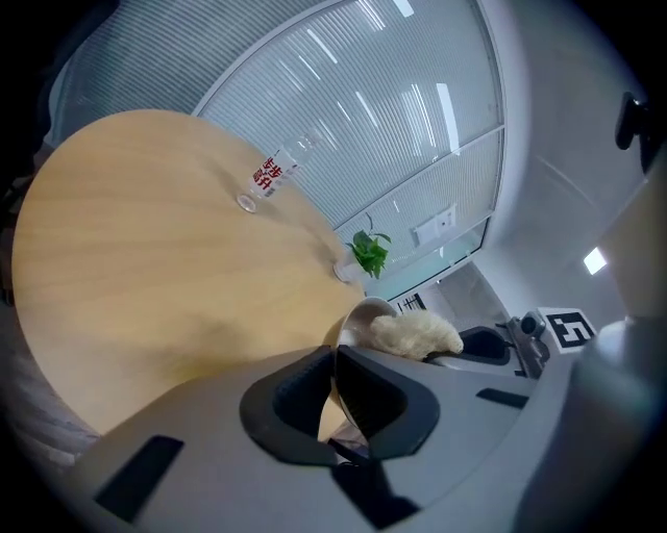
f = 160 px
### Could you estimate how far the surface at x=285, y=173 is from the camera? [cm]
27.9 cm

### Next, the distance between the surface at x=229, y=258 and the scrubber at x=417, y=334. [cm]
26.9 cm

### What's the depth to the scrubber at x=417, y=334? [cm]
10.3 cm

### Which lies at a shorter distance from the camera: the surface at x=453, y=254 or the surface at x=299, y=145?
The surface at x=299, y=145

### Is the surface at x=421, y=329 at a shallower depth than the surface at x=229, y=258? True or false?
True

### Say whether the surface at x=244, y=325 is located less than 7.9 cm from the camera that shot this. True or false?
False

